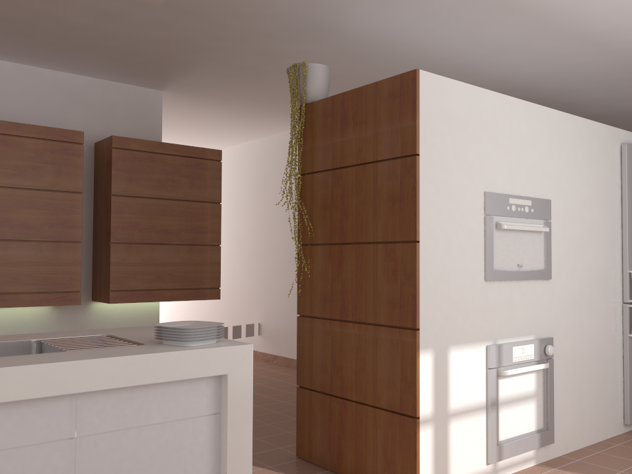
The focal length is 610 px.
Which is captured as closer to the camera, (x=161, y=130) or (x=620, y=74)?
(x=620, y=74)

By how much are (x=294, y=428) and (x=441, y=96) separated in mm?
2359

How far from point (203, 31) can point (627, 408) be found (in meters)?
3.61

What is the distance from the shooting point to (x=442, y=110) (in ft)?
9.66

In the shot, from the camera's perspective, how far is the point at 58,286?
409 centimetres

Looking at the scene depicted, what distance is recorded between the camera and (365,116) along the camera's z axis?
10.1 feet

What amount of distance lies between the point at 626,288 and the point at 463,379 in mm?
1712

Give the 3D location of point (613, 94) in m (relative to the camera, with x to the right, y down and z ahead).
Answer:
(2.46, -1.17, 5.10)

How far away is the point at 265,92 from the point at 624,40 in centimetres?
262

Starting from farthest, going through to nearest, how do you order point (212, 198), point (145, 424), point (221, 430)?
1. point (212, 198)
2. point (221, 430)
3. point (145, 424)

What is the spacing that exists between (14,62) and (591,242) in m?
4.06

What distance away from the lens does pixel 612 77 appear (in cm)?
463

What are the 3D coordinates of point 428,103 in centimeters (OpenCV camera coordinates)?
(52, -62, 288)

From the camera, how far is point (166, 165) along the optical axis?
15.1ft

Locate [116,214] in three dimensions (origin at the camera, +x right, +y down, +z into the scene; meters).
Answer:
(-1.43, -0.16, 4.35)

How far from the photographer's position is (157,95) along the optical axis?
4.98 m

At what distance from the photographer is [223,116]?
19.3 feet

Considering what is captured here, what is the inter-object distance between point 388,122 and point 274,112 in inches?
115

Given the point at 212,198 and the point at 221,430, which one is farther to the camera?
the point at 212,198

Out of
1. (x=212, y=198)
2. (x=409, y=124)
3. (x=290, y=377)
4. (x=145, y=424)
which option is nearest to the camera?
(x=145, y=424)

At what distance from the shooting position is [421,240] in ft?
9.26

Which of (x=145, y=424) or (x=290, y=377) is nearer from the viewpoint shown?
(x=145, y=424)

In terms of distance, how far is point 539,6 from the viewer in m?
3.35
